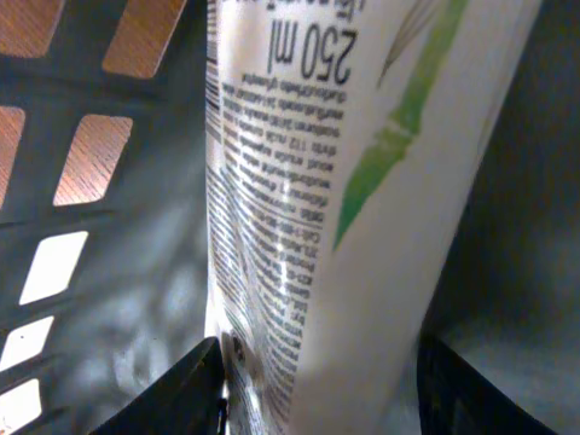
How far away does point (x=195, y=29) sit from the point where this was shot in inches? 3.5 inches
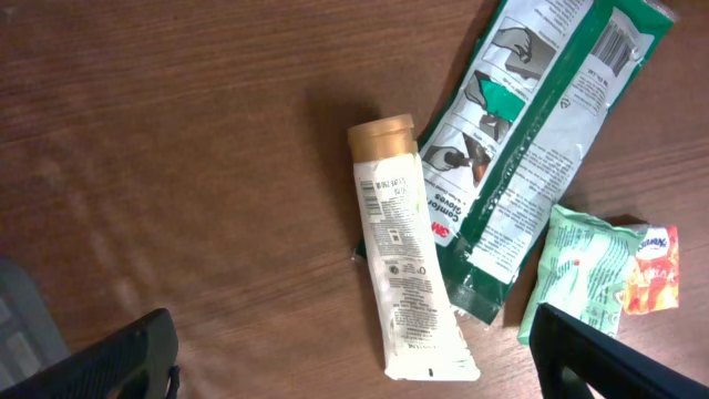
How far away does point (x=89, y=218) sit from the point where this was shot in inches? 10.2 inches
